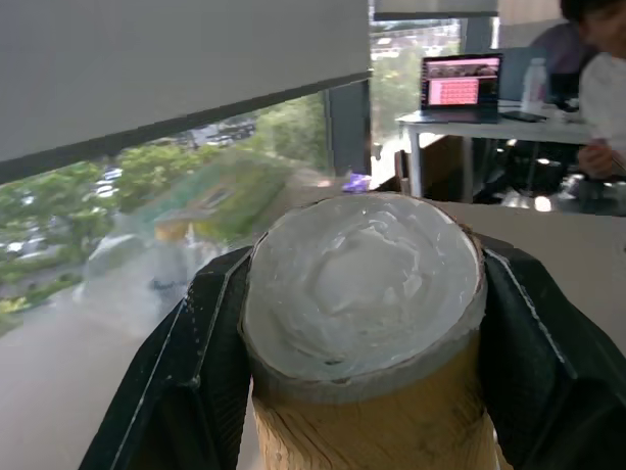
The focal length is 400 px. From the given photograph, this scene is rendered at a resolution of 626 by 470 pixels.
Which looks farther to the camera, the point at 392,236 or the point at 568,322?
the point at 392,236

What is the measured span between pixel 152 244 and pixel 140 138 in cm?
43.9

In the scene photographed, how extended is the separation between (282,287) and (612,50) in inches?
44.18

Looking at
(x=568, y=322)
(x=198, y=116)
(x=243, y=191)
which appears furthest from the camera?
(x=198, y=116)

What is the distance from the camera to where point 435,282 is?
7.5cm

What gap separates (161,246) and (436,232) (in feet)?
1.127

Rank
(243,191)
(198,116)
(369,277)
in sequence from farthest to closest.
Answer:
(198,116)
(243,191)
(369,277)

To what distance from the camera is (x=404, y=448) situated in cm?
7.0

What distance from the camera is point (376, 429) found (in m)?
0.068

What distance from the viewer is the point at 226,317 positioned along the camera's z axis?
0.233 ft

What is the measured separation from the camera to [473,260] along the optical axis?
0.249 feet

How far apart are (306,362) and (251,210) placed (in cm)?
35.1

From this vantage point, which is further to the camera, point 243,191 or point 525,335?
point 243,191

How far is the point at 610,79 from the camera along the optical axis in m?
0.948

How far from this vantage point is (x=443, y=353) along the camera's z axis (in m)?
0.065

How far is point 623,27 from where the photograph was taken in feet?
2.729

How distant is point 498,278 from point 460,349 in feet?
0.048

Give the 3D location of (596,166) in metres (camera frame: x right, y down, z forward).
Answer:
(0.713, -0.174, 0.986)

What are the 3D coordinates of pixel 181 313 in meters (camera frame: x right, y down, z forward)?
(-0.022, 0.013, 0.069)

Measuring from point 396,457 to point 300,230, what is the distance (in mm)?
51

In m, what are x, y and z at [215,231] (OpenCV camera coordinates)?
(-0.090, -0.003, 0.377)

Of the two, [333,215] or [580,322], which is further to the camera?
[333,215]

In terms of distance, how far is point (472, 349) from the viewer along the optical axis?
69 millimetres
